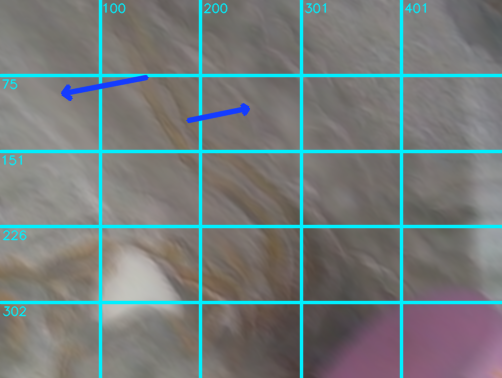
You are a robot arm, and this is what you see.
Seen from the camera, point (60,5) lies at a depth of 15 centimeters.
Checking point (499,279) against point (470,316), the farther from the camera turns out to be point (499,279).
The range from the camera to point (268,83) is 18 centimeters.
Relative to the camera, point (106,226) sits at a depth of 16 centimeters.
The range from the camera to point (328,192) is 19 centimeters.
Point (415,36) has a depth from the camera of 21 centimeters.
